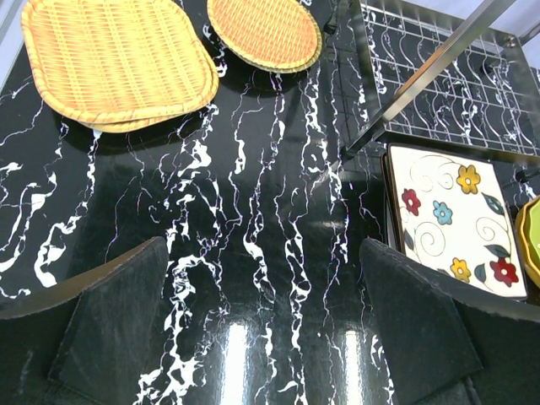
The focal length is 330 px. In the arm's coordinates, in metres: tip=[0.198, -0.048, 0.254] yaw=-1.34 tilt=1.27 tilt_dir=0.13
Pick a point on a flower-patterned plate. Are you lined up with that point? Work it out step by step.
Flower-patterned plate: pixel (452, 223)
Going straight down, the gripper lands at: (203, 301)
Offset right in the picture: about 0.329 m
Offset up in the picture: about 0.113 m
Picture right, in the arm's axes = (cos(yaw), sin(yaw)) = (cos(-1.34), sin(-1.34)) = (0.229, -0.973)
Picture up, in the arm's axes = (-sin(yaw), cos(yaw)) = (0.973, 0.229)
Move = offset right * picture right + offset up * picture up = 0.329 * (0.229, -0.973) + 0.113 * (0.973, 0.229) = (0.185, -0.294) m
Goal = tip + move = (0.198, -0.048) + (0.185, -0.294) = (0.383, -0.342) m
Length of the move = sqrt(0.185^2 + (-0.294)^2) = 0.347 m
Lined up (within 0.02 m)? 0.347 >= 0.02, so no
